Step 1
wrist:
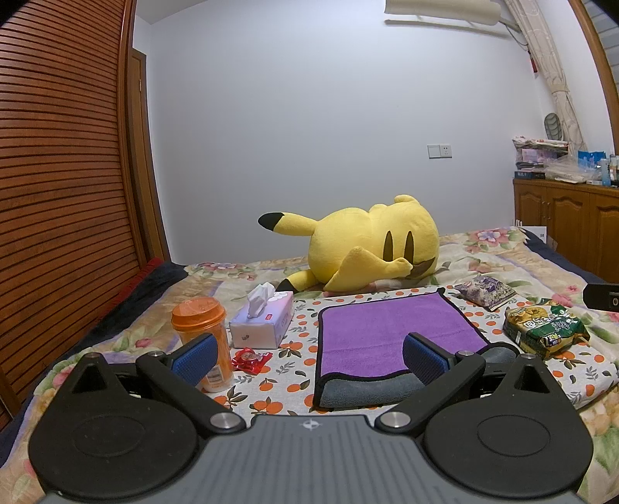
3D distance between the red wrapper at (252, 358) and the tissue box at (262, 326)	64 mm.
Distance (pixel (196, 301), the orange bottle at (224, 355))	91 mm.
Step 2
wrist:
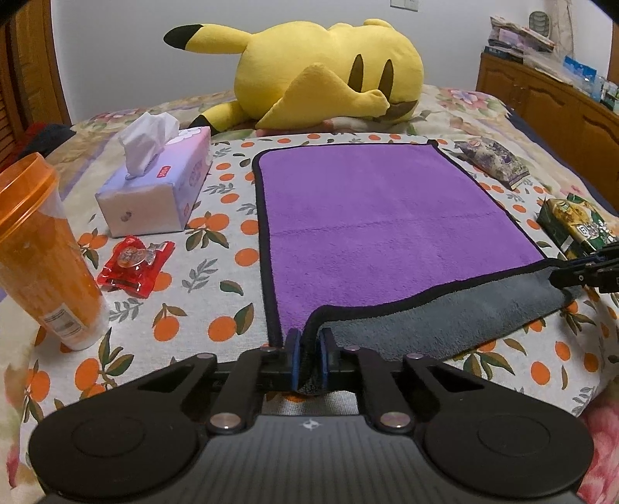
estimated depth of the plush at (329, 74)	368 mm.
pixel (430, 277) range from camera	219 mm.
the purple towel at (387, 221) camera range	268 mm.
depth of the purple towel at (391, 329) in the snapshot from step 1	519 mm.
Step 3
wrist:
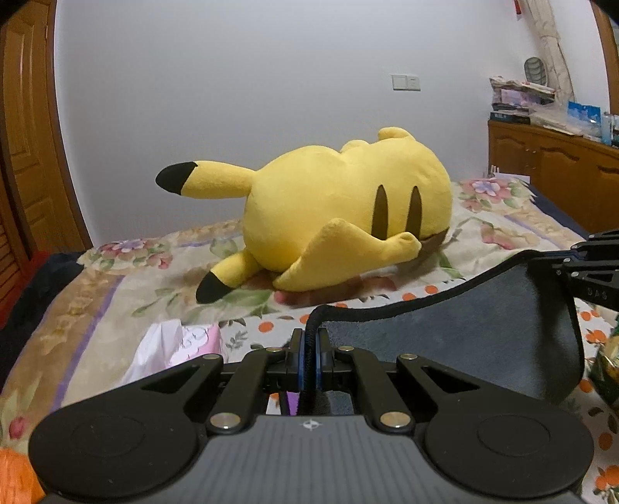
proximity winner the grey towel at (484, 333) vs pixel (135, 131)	The grey towel at (484, 333).
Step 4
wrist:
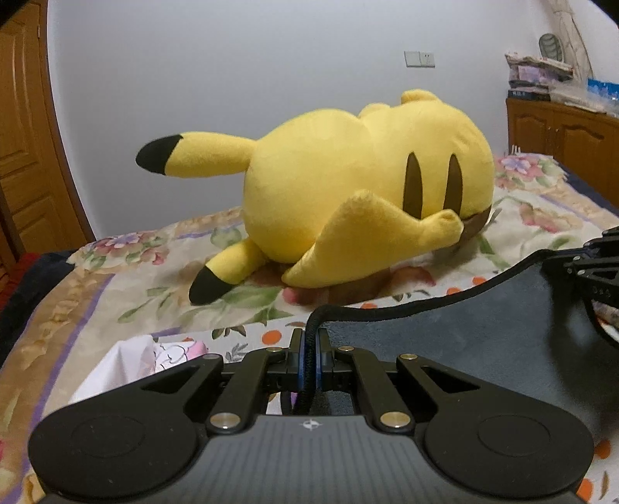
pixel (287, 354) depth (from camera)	108 mm.
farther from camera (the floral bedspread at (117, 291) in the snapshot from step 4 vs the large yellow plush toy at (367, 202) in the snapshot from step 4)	The floral bedspread.
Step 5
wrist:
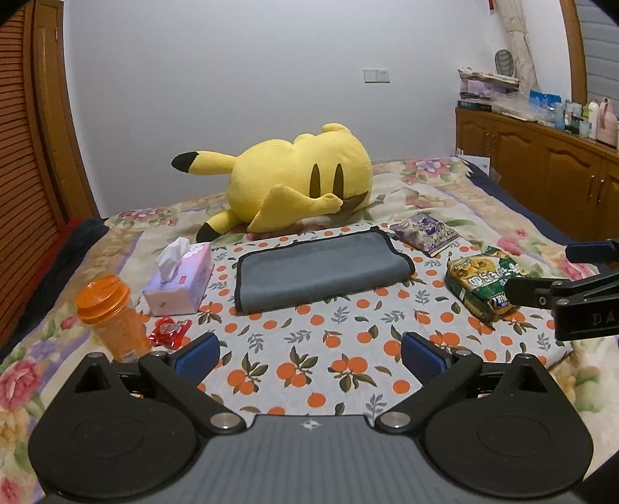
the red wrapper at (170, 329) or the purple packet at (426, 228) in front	The red wrapper.
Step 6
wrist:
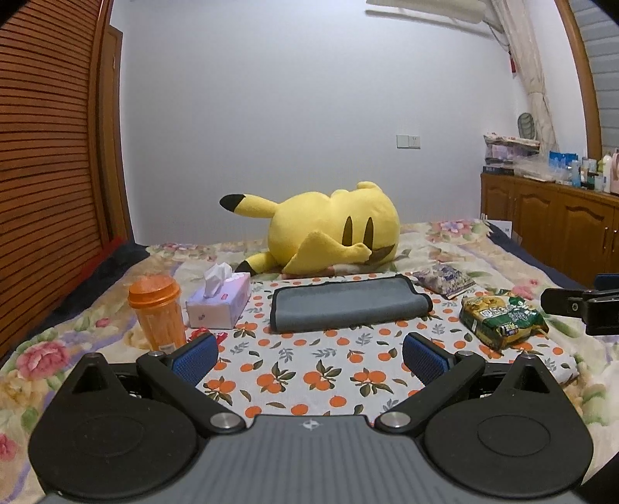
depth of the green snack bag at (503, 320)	391 mm.
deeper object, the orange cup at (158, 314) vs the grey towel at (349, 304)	The grey towel.
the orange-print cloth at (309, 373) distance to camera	386 mm.
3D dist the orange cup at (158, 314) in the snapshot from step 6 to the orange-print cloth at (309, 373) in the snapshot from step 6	227 mm.
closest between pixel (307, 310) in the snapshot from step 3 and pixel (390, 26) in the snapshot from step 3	Pixel (307, 310) in the snapshot from step 3.
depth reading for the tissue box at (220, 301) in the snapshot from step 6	495 mm.
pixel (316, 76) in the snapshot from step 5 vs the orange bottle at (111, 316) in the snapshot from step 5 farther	Pixel (316, 76) in the snapshot from step 5.
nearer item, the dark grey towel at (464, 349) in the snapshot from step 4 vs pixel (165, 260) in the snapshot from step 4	The dark grey towel at (464, 349) in the snapshot from step 4.
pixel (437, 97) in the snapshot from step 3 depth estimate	1320 mm.
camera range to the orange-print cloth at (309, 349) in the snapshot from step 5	370 mm.
